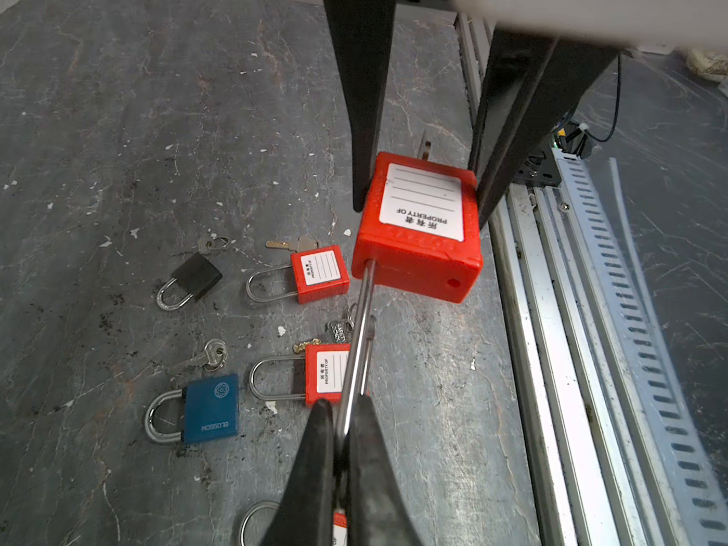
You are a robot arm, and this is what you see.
Input: If you scatter-plot the objects' pixel coordinates on matplotlib's default y-up axes without inverting them, which of the blue padlock @ x=210, y=395 or the red padlock @ x=418, y=233 is plotted lower?
Output: The red padlock
Input: Sorting by position in the frame with the lowest in the image listed first, which of the padlock shackle @ x=289, y=356 or the red padlock @ x=418, y=233 comes first?
Output: The padlock shackle
Input: Sweeping your gaze down the frame from its upper edge, which would you notice first, the blue padlock @ x=210, y=395 or the key @ x=303, y=244?
Output: The key
Input: Which way would a fan aimed from the red padlock @ x=418, y=233 at the key @ x=303, y=244 push the air, right or left as seen by the camera?
Output: Left
Input: In a per-half count of items, which half's total, right or left, does the blue padlock @ x=210, y=395 add to?
Output: Left
Input: Were the blue padlock @ x=210, y=395 and the red padlock @ x=418, y=233 swapped, would the camera then see the red padlock @ x=418, y=233 to the right or left of the blue padlock @ x=210, y=395?
Output: Left
